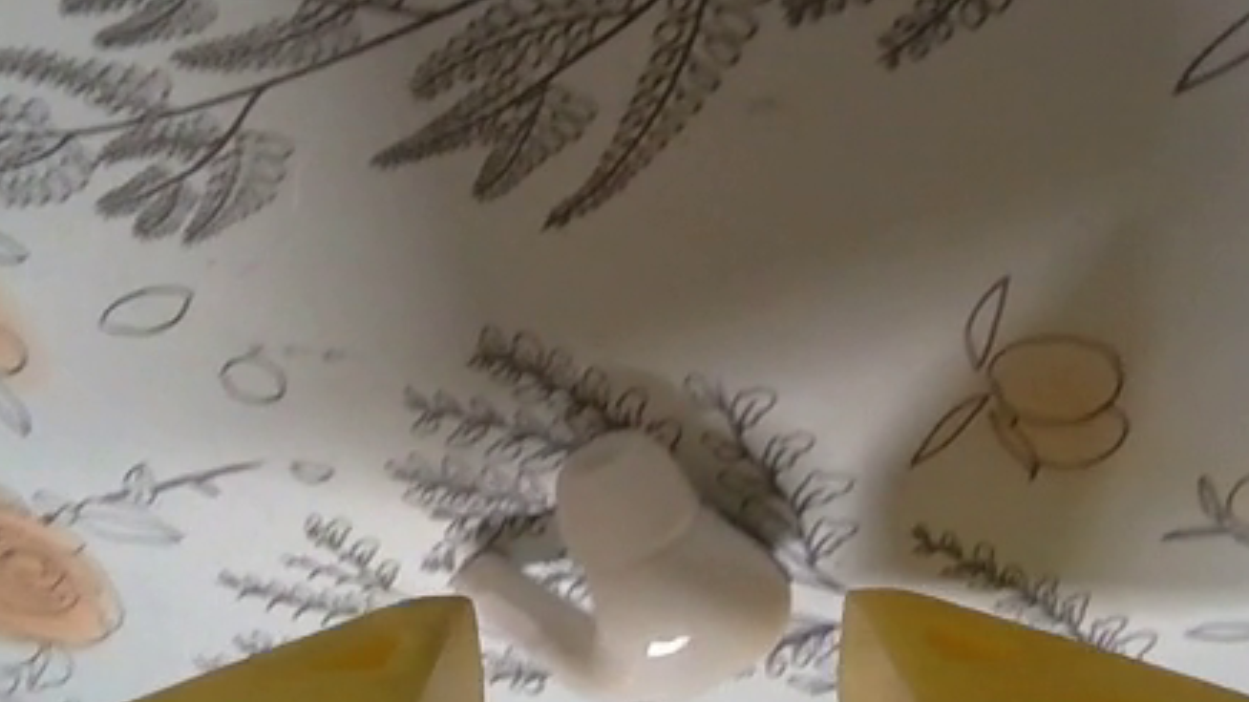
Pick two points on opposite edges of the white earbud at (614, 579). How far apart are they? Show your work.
Physical size ≈ 2.0 cm
Edges: (554, 521), (722, 681)
Size in the image = √((722 - 554)² + (681 - 521)²) = 232 px
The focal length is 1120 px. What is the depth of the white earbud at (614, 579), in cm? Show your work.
Distance = focal length × physical size / size in the image = 1120 × 2.0 / 232 = 9.7 cm
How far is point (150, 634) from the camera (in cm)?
13.1
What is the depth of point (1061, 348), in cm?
8.2
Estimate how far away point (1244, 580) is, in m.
0.091
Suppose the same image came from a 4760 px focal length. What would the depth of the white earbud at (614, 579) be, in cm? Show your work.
Distance = focal length × physical size / size in the image = 4760 × 2.0 / 232 = 41.0 cm
